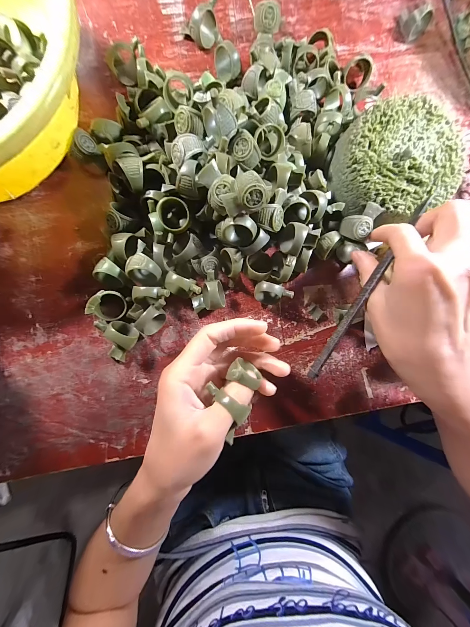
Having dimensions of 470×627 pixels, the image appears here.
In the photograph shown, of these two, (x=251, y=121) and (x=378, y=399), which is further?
(x=378, y=399)

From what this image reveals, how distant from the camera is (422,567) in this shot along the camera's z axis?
0.877 metres

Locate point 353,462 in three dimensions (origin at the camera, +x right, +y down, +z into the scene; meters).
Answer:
(0.500, 0.628, 0.996)

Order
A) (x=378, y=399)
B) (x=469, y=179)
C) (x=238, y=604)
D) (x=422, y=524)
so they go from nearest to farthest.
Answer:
(x=238, y=604)
(x=378, y=399)
(x=469, y=179)
(x=422, y=524)

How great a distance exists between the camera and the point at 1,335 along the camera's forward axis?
19.6 centimetres

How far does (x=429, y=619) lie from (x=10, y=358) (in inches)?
59.11

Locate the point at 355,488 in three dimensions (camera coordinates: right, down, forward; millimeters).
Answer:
(504, 732, 987)

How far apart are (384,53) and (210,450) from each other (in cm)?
41.4

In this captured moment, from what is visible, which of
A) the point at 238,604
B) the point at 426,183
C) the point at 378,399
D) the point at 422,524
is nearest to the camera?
the point at 238,604

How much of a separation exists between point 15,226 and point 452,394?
35.9cm

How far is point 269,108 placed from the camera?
7.85 inches

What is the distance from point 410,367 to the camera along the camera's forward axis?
0.520 feet

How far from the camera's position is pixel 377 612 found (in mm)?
163

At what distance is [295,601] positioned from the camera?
165mm

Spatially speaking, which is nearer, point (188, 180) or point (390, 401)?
point (188, 180)

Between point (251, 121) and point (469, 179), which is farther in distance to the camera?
point (469, 179)

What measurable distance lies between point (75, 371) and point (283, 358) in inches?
7.18

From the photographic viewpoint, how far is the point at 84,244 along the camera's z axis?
20.9cm

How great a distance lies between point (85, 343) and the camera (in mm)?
203

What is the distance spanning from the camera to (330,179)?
220mm

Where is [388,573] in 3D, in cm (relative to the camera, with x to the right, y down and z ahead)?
(59.8, 100.9, 91.6)

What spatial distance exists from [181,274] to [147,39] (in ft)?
0.764

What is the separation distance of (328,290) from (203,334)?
0.134 metres
